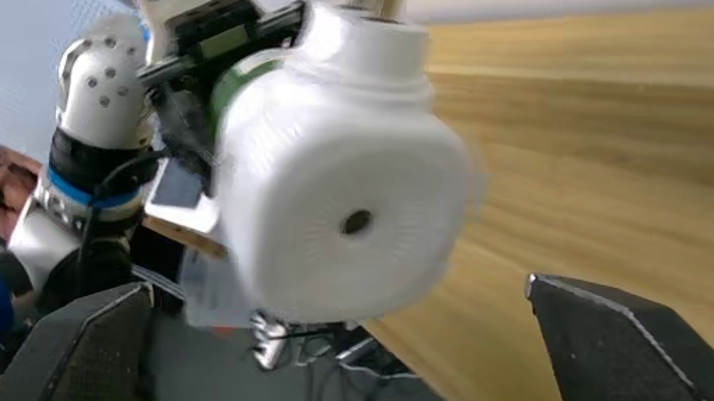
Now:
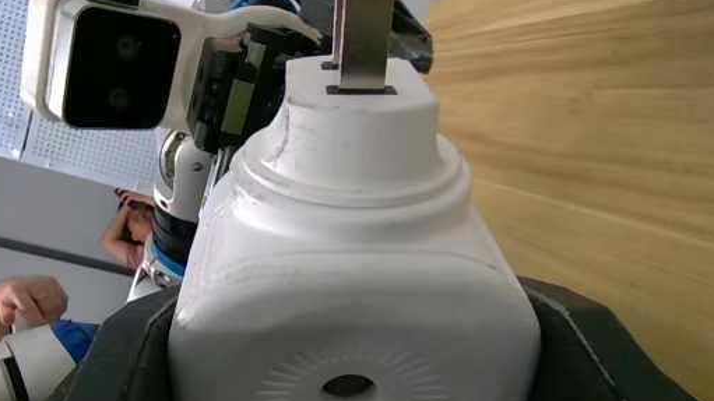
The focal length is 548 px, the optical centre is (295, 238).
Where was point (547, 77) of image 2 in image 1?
[446, 121]
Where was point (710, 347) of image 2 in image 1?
[537, 363]
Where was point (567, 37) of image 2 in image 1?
[469, 90]
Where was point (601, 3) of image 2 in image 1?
[500, 68]
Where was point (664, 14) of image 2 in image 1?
[545, 90]
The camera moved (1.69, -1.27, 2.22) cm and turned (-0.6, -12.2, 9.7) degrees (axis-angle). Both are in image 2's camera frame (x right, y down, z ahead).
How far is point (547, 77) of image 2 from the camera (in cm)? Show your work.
In image 1: (446, 121)
Lens distortion: small
With the camera's turn undone = (446, 121) rotated by (0.6, 12.2, -9.7) degrees = (556, 69)
Disparity in x = 556 − 547 = 9 px, too small to triangulate
Depth by eye ≈ 41.8 cm
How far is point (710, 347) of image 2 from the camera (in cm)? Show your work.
In image 1: (537, 363)
Lens distortion: too large to triangulate
Depth by eye ≈ 26.0 cm
